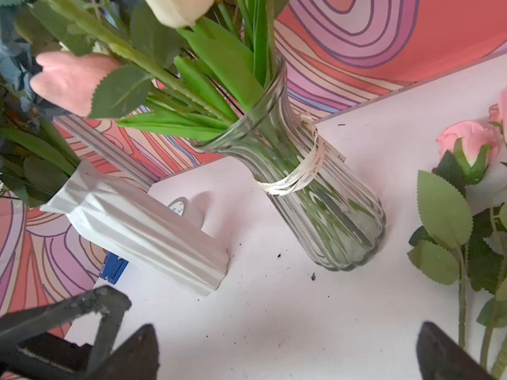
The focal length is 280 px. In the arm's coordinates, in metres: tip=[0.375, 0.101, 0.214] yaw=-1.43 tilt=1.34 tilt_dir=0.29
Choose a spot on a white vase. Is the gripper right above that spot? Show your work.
White vase: at (113, 214)
Spot straight below the gripper: below the image
Offset right in the image: about -0.267 m
Offset up in the image: about 0.184 m
Image right, in the arm's axes = (cos(yaw), sin(yaw)) = (cos(-1.43), sin(-1.43)) = (0.140, -0.990)
Image up, in the arm's axes = (-sin(yaw), cos(yaw)) = (0.990, 0.140)
Move = offset right * image right + offset up * image up = -0.267 * (0.140, -0.990) + 0.184 * (0.990, 0.140) = (0.145, 0.290) m
New position = tip + move = (0.375, 0.101) + (0.145, 0.290) = (0.520, 0.391) m
Length of the move = sqrt(0.145^2 + 0.290^2) = 0.324 m
Lined up (within 0.02 m)? 0.324 >= 0.02, so no
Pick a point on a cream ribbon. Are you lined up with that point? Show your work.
Cream ribbon: at (296, 181)
Spot straight below the gripper: below the image
Offset right in the image: about -0.034 m
Offset up in the image: about 0.144 m
Image right, in the arm's axes = (cos(yaw), sin(yaw)) = (cos(-1.43), sin(-1.43)) = (0.140, -0.990)
Image up, in the arm's axes = (-sin(yaw), cos(yaw)) = (0.990, 0.140)
Move = offset right * image right + offset up * image up = -0.034 * (0.140, -0.990) + 0.144 * (0.990, 0.140) = (0.138, 0.054) m
New position = tip + move = (0.375, 0.101) + (0.138, 0.054) = (0.513, 0.155) m
Length of the move = sqrt(0.138^2 + 0.054^2) = 0.148 m
Lined up (within 0.02 m)? 0.148 >= 0.02, so no
